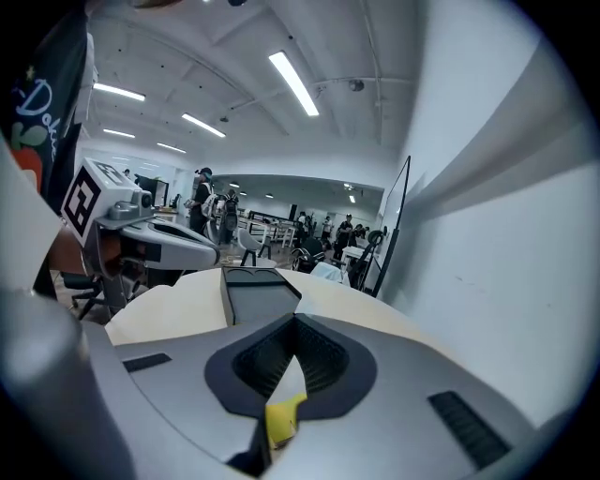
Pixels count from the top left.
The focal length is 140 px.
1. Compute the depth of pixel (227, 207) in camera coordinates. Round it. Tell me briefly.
Looking through the camera, pixel (227, 207) is about 2.95 metres away.
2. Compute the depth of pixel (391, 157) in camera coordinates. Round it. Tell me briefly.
Looking through the camera, pixel (391, 157) is about 2.34 metres away.
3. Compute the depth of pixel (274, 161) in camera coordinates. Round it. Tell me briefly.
Looking through the camera, pixel (274, 161) is about 3.45 metres away.
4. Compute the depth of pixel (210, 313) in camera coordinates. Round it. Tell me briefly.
Looking through the camera, pixel (210, 313) is about 0.33 metres away.
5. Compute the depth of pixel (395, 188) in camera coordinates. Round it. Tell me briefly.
Looking through the camera, pixel (395, 188) is about 1.28 metres away.
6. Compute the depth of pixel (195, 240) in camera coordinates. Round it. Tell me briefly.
Looking through the camera, pixel (195, 240) is about 0.15 metres away.
